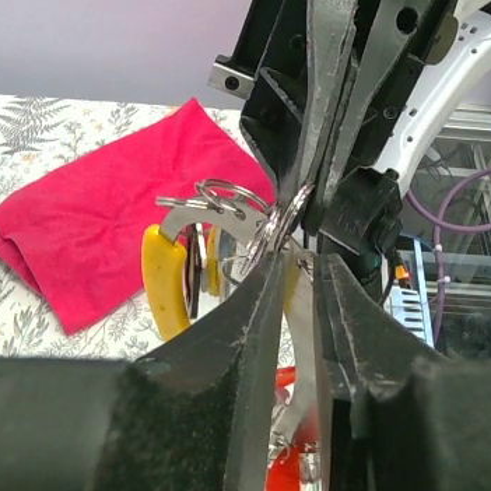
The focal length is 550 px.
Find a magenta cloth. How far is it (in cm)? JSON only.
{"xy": [70, 231], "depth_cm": 57.3}
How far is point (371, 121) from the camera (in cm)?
22.0
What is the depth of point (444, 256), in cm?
61.9
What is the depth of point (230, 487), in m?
0.064
